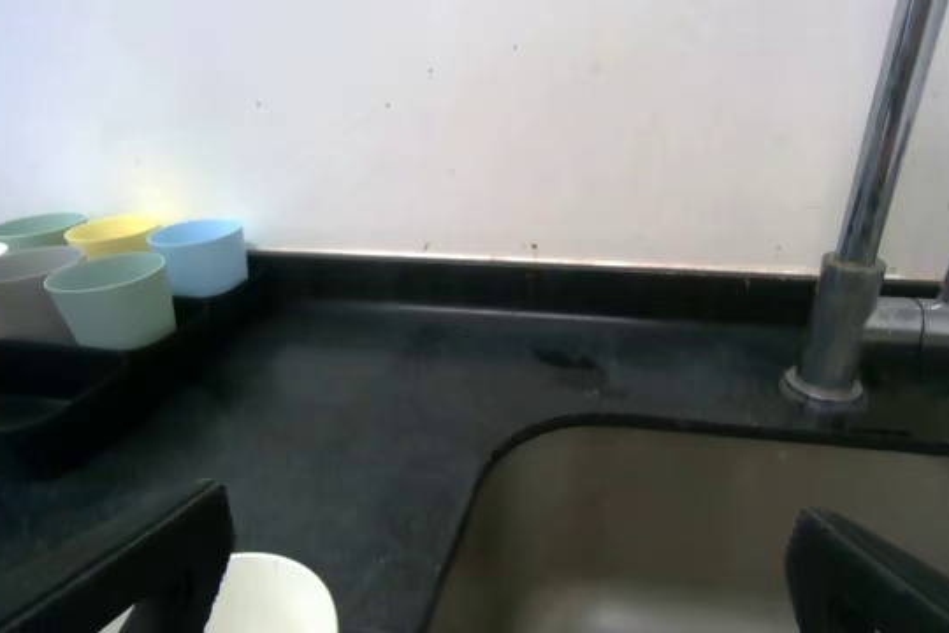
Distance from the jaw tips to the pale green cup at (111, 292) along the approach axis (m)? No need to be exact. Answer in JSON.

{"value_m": 0.28}

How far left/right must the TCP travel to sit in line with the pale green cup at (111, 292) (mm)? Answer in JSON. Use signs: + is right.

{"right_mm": -281}

